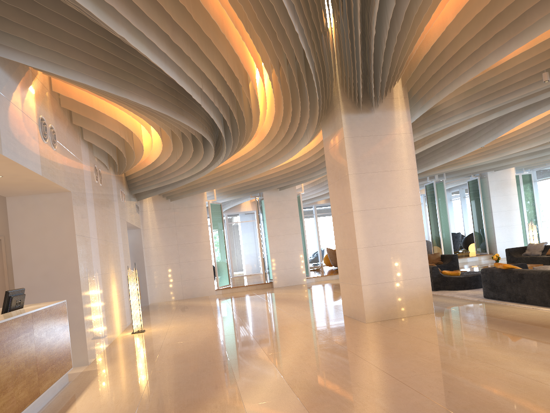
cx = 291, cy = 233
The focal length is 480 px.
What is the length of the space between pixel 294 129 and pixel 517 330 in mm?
5553

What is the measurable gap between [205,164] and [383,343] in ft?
21.6

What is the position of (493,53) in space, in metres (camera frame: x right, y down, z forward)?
(2.67, -2.38, 6.28)

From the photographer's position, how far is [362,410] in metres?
3.91

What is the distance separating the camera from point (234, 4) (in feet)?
16.5

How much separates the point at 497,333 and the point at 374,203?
115 inches

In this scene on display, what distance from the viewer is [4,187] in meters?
6.26

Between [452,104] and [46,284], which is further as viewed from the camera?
[452,104]

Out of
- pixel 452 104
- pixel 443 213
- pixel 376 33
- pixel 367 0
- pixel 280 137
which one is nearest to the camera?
pixel 367 0

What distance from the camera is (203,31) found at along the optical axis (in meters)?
5.18

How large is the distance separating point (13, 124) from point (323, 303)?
781 cm

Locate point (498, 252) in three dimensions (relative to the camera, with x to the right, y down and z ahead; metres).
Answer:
(8.32, 0.74, 19.18)

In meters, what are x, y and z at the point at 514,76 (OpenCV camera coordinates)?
(3.67, -2.59, 7.84)

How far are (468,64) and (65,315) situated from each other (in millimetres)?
6387

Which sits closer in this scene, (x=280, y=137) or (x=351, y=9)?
(x=351, y=9)

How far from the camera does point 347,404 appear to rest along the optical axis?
13.5 feet

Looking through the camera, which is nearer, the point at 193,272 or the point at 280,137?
the point at 280,137

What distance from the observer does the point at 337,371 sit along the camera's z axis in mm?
5167

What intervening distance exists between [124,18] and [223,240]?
13.8 metres

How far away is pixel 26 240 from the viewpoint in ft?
22.9

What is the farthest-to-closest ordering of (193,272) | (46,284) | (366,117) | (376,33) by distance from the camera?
1. (193,272)
2. (366,117)
3. (46,284)
4. (376,33)

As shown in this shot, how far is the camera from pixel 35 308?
524cm

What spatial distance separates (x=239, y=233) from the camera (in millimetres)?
24851
